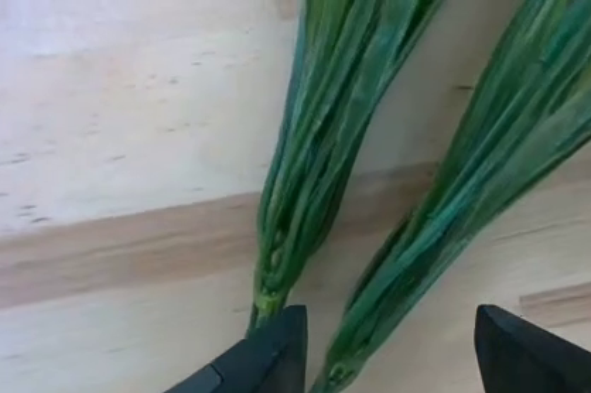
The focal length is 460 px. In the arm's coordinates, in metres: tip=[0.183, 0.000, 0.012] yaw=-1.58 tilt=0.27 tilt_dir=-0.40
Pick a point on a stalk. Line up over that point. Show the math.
Stalk: pixel (583, 54)
Where the gripper would land: (390, 309)
Gap right in the picture ~ 0.050 m
Gap up in the picture ~ 0.069 m
Picture right, in the arm's axes = (cos(yaw), sin(yaw)) = (cos(-1.58), sin(-1.58)) = (-0.009, -1.000)
Picture up, in the arm's axes = (-sin(yaw), cos(yaw)) = (1.000, -0.009)
Move = gap right * picture right + gap up * picture up = 0.050 * (-0.009, -1.000) + 0.069 * (1.000, -0.009) = (0.069, -0.051) m
New position = tip + move = (0.183, 0.000) + (0.069, -0.051) = (0.252, -0.051) m
Distance to move = sqrt(0.069**2 + (-0.051)**2) = 0.086 m
Lined up already (within 0.02 m)? 0.086 >= 0.02, so no
